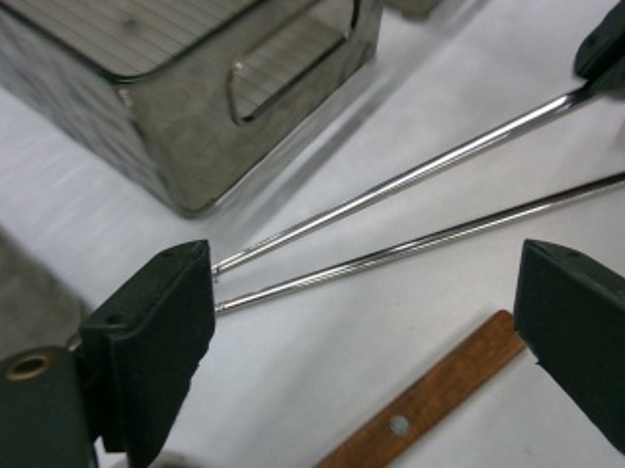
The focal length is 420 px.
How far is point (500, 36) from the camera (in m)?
0.260
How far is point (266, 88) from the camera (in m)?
0.224
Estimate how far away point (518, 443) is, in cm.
14.5
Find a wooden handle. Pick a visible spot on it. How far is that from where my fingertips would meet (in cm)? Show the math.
Where the fingertips would meet: at (370, 258), depth ≈ 11.2 cm
Wooden handle: at (426, 400), depth ≈ 14.2 cm
Forward = object depth - fingertip depth = 14.2 - 11.2 = 3.0 cm
Right of the fingertips ≈ 2.2 cm
Down from the fingertips ≈ 5.0 cm
Distance = √(forward² + right² + down²) = √(3.0² + 2.2² + 5.0²) = 6.2 cm
